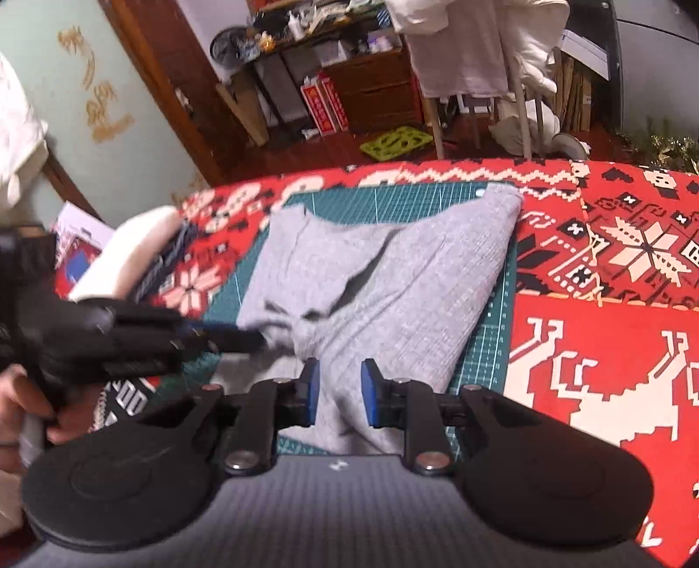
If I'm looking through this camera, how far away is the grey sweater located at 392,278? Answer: ~25.3 cm
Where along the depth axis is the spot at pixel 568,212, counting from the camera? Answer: ~24.8 cm
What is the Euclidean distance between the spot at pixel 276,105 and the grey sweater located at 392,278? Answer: ~256.4 cm
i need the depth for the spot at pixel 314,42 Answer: ~154.7 cm
